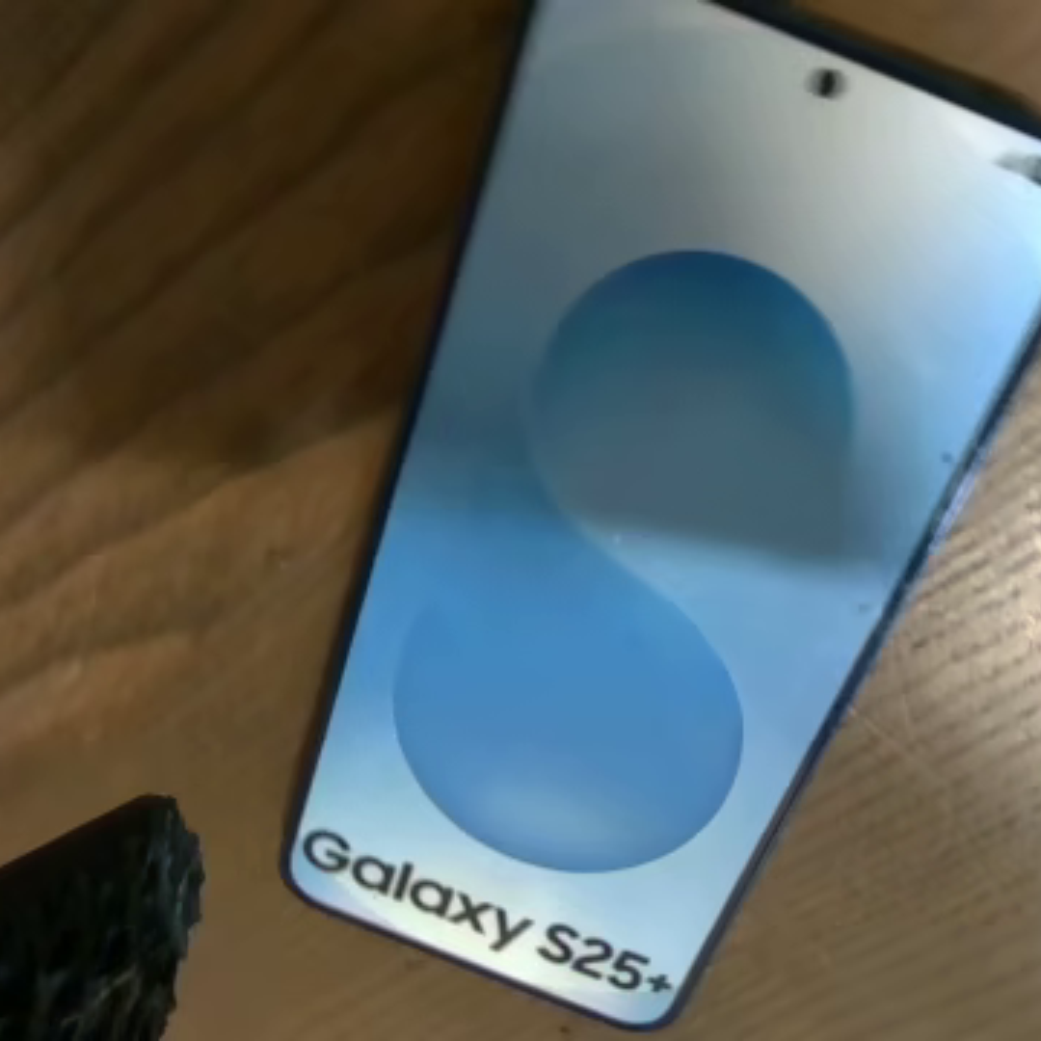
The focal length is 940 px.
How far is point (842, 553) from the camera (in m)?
0.13
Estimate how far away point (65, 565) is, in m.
0.16
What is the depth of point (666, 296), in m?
0.12
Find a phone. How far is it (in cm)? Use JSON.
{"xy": [782, 229], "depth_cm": 11.9}
